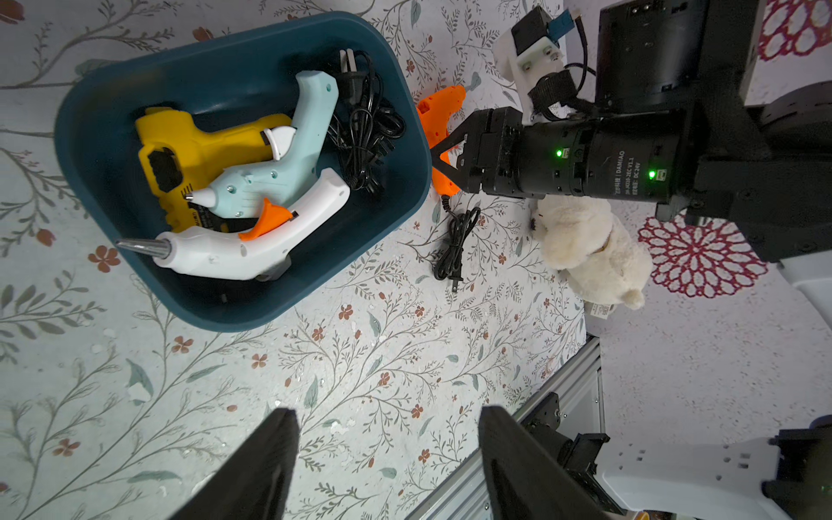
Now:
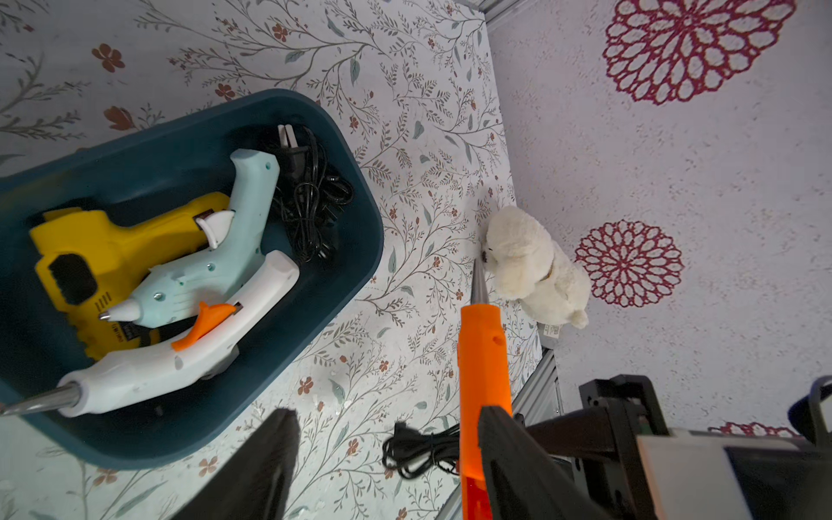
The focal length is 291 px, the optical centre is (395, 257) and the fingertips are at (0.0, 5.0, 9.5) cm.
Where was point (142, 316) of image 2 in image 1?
[217, 205]
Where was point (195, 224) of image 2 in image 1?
[262, 136]
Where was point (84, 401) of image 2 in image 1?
[172, 257]
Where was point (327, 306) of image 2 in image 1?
[372, 236]
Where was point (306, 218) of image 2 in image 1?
[359, 147]
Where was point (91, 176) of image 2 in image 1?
[180, 81]
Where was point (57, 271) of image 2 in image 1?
[153, 161]
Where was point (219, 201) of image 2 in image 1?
[282, 120]
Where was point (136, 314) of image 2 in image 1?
[213, 201]
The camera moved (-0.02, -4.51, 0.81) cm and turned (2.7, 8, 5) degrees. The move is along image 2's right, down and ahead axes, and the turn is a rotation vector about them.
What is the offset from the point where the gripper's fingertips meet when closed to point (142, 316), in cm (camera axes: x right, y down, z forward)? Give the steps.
In image 1: (217, 205)
Lens distortion: small, but non-square pixels can throw off triangulation
Estimated depth ≈ 17.1 cm
Right of the camera ≈ -14.8 cm
Down from the camera ≈ 3.3 cm
From the fingertips = (right, down, depth) - fingertips = (-14.8, 3.3, 17.1) - (0.0, 5.0, 9.5) = (-14.8, -1.7, 7.6) cm
If I closed now, would that point be between the fingertips? no
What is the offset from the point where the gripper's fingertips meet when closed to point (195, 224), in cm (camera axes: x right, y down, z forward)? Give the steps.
In image 1: (262, 136)
Lens distortion: small, but non-square pixels can throw off triangulation
Estimated depth ≈ 21.0 cm
Right of the camera = (x - centre x) * depth / focal length = (195 - 395) * 21.0 / 291 = -14.4 cm
Down from the camera = (y - centre y) * depth / focal length = (224 - 257) * 21.0 / 291 = -2.4 cm
From the fingertips = (right, down, depth) - fingertips = (-14.4, -2.4, 21.0) - (0.0, 5.0, 9.5) = (-14.4, -7.4, 11.5) cm
If I closed now, would that point be between the fingertips? no
